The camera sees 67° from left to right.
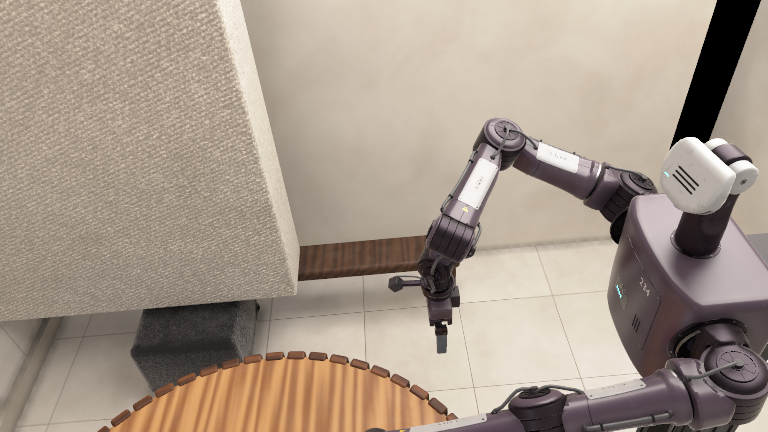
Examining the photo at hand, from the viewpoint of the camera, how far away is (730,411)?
2.860 feet

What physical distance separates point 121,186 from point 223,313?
70.6 centimetres

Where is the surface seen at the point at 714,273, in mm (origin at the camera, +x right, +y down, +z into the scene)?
(552, 96, 973)

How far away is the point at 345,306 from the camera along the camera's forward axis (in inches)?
110.58

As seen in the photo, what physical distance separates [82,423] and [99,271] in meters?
0.706

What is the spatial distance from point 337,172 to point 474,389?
3.637 ft

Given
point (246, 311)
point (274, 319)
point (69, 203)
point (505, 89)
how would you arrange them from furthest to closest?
point (274, 319) → point (246, 311) → point (505, 89) → point (69, 203)

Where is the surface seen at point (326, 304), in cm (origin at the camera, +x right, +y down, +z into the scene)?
(-27.9, 43.0, 282.6)

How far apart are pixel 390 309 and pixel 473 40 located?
1283 millimetres

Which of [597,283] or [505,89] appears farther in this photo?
[597,283]

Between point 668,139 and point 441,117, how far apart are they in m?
1.039

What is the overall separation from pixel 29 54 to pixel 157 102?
0.355 m

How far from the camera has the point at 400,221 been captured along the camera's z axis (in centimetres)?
284.4

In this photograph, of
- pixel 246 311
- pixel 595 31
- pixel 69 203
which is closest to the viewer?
pixel 69 203

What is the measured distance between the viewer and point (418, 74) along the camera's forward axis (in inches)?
91.04

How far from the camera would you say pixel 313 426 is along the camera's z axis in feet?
5.147

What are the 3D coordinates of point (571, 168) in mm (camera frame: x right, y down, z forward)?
(394, -100, 1222)

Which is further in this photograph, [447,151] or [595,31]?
[447,151]

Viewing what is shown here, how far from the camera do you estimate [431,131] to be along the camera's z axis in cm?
249.9

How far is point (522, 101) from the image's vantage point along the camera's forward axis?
242.2 cm

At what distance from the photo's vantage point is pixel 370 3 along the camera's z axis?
83.05 inches

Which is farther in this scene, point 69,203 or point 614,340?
point 614,340

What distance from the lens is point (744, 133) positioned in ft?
8.354
